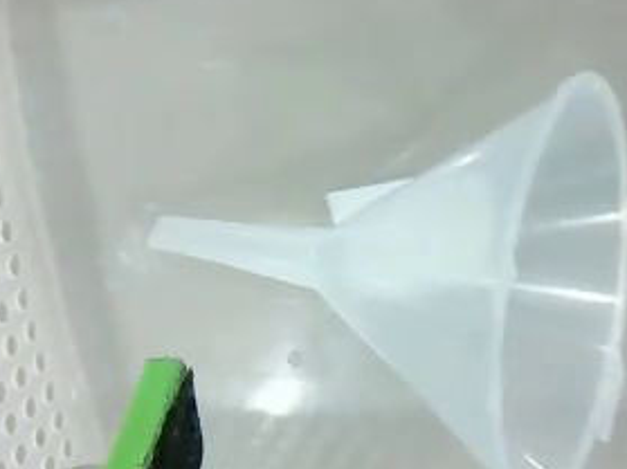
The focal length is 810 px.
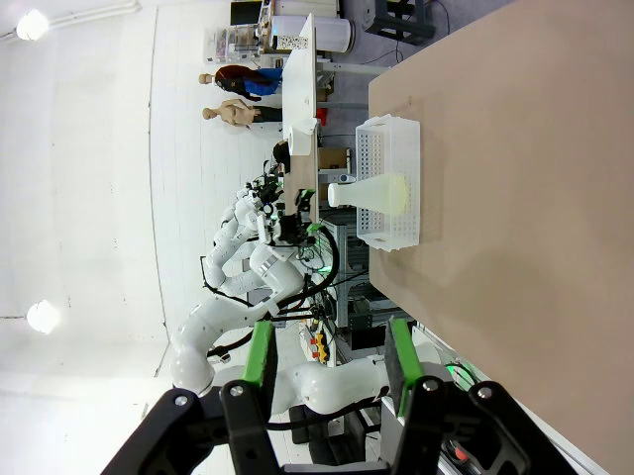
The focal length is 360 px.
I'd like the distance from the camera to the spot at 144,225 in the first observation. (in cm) 27.0 cm
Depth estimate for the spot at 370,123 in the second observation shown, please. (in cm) 78.9 cm
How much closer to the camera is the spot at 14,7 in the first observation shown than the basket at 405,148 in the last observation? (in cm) 45.6 cm
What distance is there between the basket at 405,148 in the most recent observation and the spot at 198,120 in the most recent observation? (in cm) 400.6 cm
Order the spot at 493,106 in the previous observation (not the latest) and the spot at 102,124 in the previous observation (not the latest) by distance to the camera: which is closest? the spot at 493,106 in the previous observation (not the latest)
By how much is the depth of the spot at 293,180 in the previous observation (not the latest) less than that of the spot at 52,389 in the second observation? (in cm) 266.4 cm
